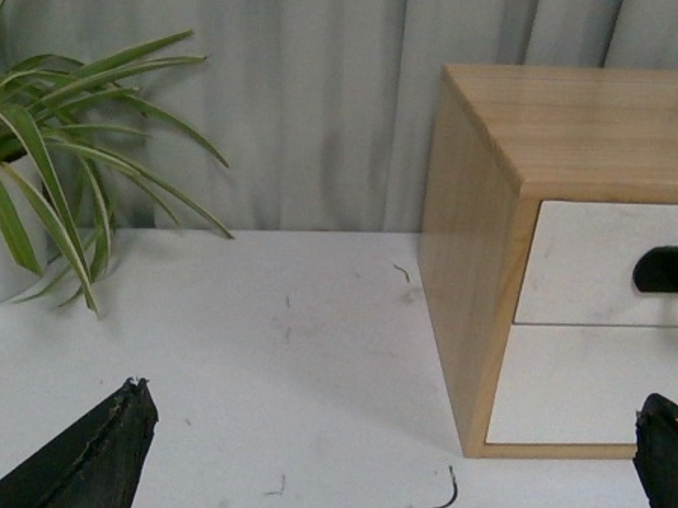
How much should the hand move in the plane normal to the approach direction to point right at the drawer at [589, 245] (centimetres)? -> The gripper should go 13.2 cm to the right and 8.7 cm down.
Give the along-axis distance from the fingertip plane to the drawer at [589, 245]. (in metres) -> 0.210 m forward.
